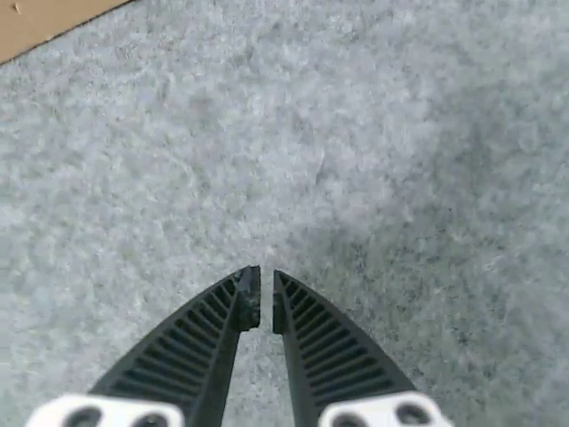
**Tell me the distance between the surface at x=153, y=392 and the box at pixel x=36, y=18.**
Around 0.196 meters.

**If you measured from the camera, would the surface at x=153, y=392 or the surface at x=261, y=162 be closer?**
It looks like the surface at x=153, y=392 is nearer.

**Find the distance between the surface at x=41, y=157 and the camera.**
Estimated at 0.188 meters.

